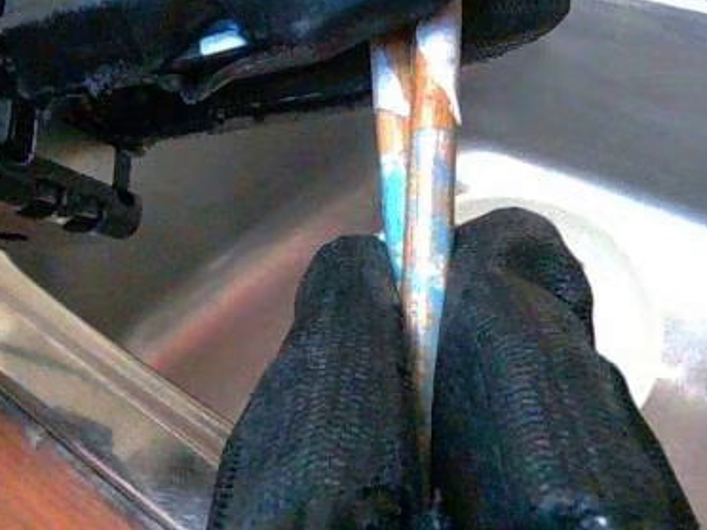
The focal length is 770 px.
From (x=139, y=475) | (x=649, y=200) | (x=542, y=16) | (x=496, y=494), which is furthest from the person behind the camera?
(x=649, y=200)

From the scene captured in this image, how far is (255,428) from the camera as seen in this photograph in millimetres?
67

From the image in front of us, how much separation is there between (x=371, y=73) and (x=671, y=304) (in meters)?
0.397

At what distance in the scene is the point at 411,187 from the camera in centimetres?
9.4

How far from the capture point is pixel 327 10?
0.089m

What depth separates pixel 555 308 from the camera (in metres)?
0.077

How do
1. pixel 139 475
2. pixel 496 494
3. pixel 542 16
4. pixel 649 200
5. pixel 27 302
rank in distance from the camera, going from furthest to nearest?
1. pixel 649 200
2. pixel 27 302
3. pixel 139 475
4. pixel 542 16
5. pixel 496 494

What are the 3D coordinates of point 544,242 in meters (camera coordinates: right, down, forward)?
(0.023, -0.003, 0.091)

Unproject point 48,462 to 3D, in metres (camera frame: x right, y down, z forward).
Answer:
(-0.073, 0.047, 0.189)

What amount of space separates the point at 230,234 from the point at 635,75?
0.875 feet

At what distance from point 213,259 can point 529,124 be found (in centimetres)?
23.2

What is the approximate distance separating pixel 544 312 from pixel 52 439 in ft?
0.511

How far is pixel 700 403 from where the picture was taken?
1.331 feet

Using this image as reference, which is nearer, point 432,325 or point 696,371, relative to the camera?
point 432,325

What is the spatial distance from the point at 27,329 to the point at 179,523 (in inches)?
3.18

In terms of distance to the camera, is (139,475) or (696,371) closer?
(139,475)

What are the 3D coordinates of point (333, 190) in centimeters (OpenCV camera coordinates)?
(-1.4, -5.1, 51.7)

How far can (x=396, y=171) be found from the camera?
96 millimetres

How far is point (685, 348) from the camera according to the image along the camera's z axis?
1.419 feet

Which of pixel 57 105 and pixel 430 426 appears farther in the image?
pixel 57 105

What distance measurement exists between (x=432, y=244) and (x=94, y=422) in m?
0.135

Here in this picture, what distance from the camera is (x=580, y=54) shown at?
47.7 centimetres

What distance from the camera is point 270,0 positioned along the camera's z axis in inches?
3.49
